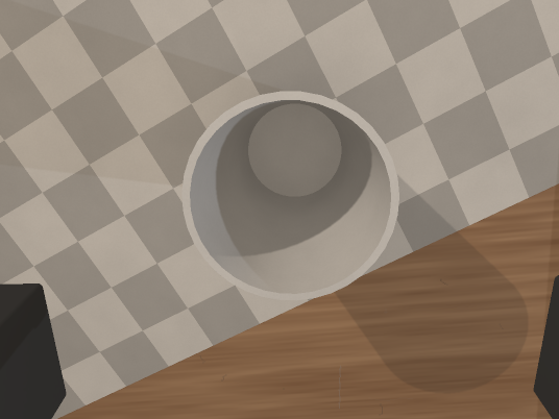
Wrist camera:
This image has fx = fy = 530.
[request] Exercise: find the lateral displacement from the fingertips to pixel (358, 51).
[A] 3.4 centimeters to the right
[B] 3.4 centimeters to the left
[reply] [A] 3.4 centimeters to the right
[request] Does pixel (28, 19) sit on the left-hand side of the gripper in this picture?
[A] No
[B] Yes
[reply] [B] Yes
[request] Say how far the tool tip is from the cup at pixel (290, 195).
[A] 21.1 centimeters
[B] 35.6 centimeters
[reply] [A] 21.1 centimeters
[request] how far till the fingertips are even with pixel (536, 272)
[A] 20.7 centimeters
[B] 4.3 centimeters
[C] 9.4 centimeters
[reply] [A] 20.7 centimeters
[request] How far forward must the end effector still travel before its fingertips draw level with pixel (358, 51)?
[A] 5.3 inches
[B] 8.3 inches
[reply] [B] 8.3 inches
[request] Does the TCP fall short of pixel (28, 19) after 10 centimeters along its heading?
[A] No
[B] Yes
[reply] [B] Yes
